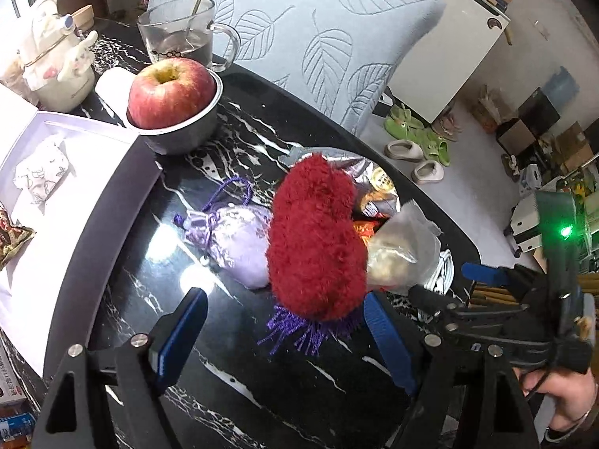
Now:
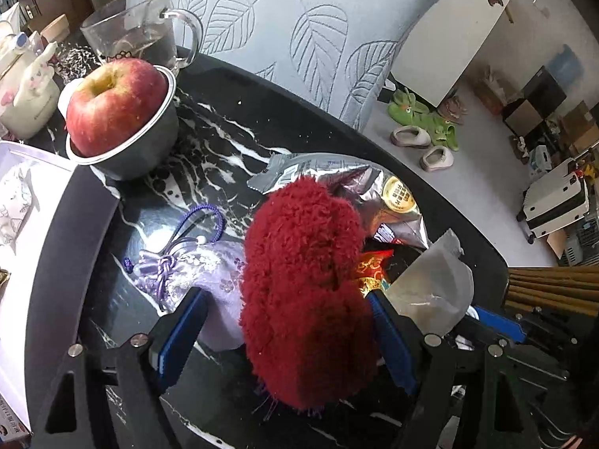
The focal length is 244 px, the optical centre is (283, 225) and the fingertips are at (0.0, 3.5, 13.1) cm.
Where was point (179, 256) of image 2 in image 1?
[222, 213]
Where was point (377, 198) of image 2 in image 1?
[367, 182]
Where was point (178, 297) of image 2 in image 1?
[224, 243]
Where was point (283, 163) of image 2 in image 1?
[298, 153]
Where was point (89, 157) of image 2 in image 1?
[152, 129]
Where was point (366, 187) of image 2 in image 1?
[359, 173]
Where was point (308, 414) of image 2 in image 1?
[310, 351]
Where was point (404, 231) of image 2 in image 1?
[385, 207]
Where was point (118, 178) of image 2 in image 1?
[163, 153]
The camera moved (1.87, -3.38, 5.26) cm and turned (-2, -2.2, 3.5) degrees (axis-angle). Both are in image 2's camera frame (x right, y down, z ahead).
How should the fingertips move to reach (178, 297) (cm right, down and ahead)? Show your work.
In image 1: (224, 243)
Lens distortion: too large to triangulate
Estimated depth ≈ 11.4 cm
Right of the camera ≈ -5.4 cm
Down from the camera ≈ 3.7 cm
From the fingertips = (right, down, depth) − fingertips = (-5.4, 3.7, 11.4) − (0.0, 3.5, 13.1) = (-5.4, 0.2, -1.7) cm
Between the fingers? no
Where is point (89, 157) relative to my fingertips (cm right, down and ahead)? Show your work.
In image 1: (152, 129)
Lens distortion: too large to triangulate
Estimated depth ≈ 11.8 cm
Right of the camera ≈ -12.8 cm
Down from the camera ≈ -4.5 cm
From the fingertips = (right, down, depth) − fingertips = (-12.8, -4.5, 11.8) − (0.0, 3.5, 13.1) = (-12.8, -8.0, -1.3) cm
Between the fingers? no
